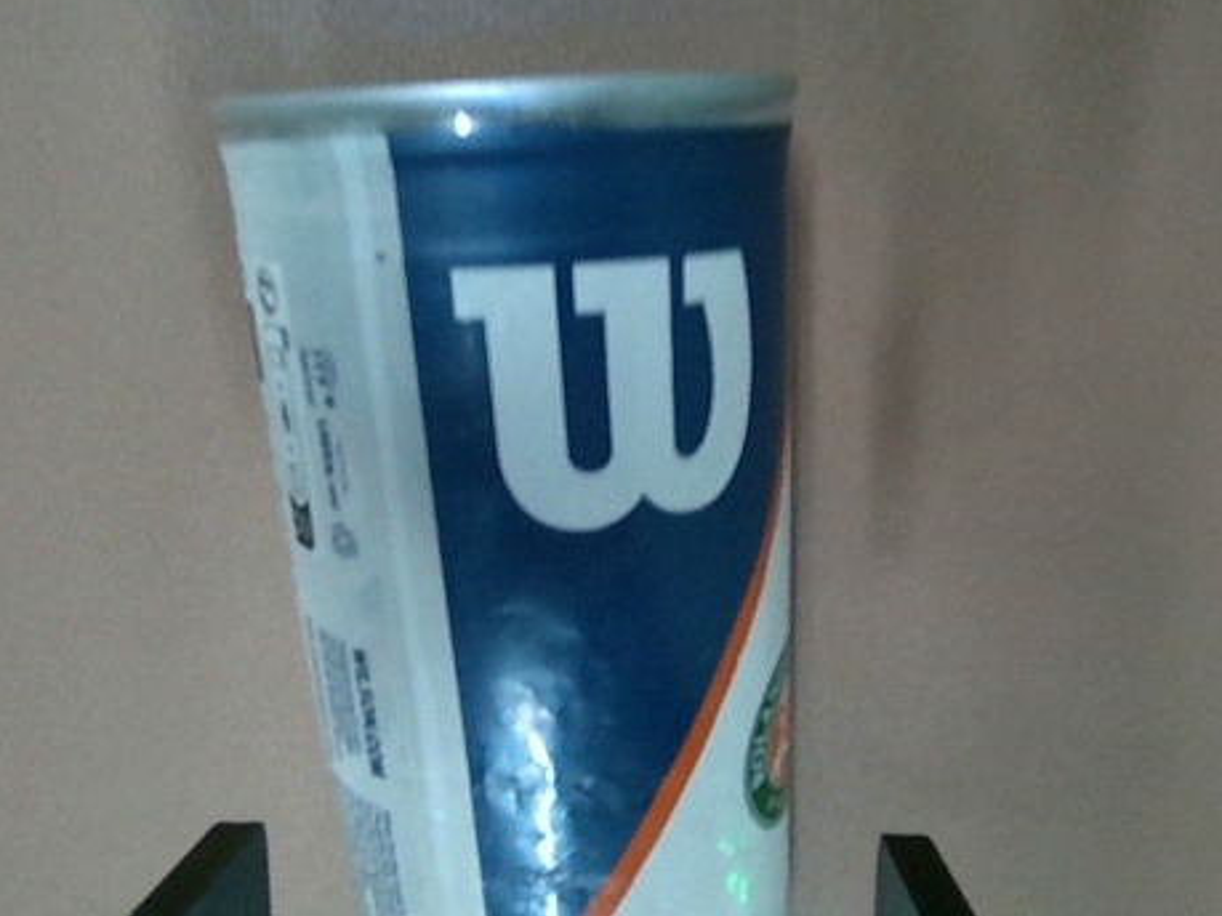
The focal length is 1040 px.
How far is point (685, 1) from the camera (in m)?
0.165
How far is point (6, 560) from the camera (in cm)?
19.7
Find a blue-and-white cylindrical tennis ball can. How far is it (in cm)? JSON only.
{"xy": [552, 648], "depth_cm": 12.5}
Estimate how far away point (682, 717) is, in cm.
13.4
